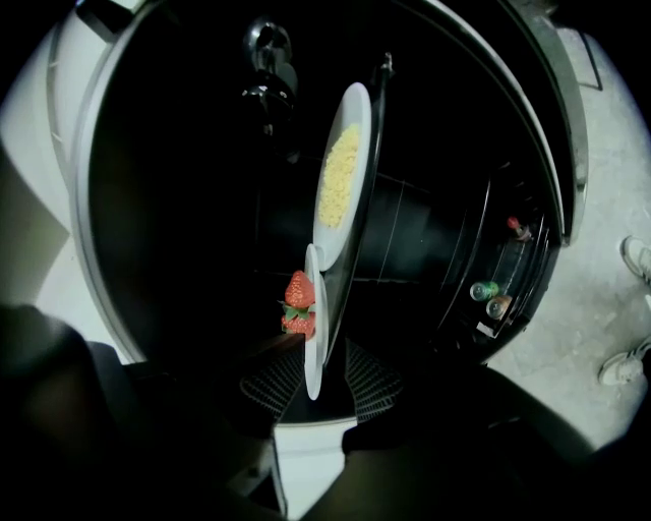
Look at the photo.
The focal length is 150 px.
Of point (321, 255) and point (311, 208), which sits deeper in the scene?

Point (311, 208)

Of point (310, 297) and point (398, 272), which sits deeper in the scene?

Point (398, 272)

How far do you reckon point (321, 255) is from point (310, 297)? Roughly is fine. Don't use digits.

Four centimetres

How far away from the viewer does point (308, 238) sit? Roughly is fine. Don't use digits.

Thirty-six centimetres

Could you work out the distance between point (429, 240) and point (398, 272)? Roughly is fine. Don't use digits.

Fourteen centimetres

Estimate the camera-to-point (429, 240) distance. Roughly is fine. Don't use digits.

Forty-one centimetres

